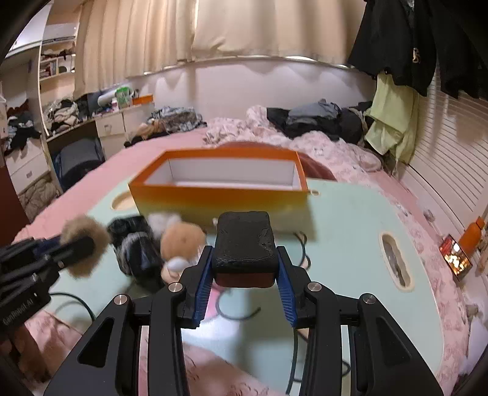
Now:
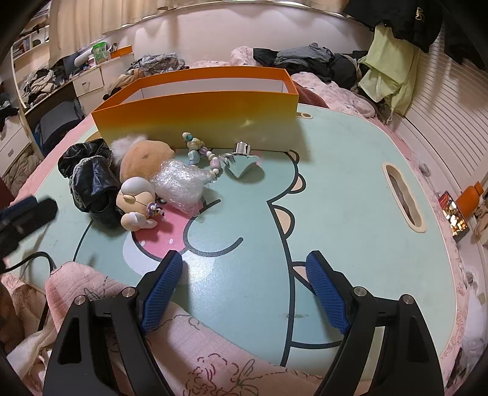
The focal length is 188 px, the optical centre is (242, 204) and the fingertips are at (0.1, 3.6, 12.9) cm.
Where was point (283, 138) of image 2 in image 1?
[294, 222]
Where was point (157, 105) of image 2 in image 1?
[190, 193]
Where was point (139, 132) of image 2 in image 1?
[172, 210]
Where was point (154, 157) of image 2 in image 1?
[191, 241]
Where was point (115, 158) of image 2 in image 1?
[153, 233]
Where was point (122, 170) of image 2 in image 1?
[162, 247]
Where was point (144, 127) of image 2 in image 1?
[177, 206]
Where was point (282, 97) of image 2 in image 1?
[294, 194]
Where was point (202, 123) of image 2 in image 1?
[228, 208]
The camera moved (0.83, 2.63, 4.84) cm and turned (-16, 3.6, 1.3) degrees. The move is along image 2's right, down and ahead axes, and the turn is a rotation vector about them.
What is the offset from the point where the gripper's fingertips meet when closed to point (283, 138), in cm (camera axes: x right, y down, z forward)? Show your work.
In image 1: (294, 222)
Lens distortion: too large to triangulate
Estimated depth: about 17.8 cm
Right of the camera: about 4.1 cm
Down from the camera: about -6.6 cm
Offset = (right, down, depth) - fingertips = (4.1, -6.6, 17.8) - (0.1, 3.6, 12.9) = (4.0, -10.2, 4.9) cm
Is that point where the fingertips would close? no
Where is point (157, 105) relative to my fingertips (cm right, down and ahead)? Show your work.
In image 1: (190, 193)
Lens distortion: too large to triangulate
Estimated depth: about 15.2 cm
Right of the camera: about -8.3 cm
Down from the camera: about -9.7 cm
Offset = (right, down, depth) - fingertips = (-8.3, -9.7, 15.2) - (0.1, 3.6, 12.9) = (-8.4, -13.3, 2.3) cm
Is that point where the fingertips would close? no
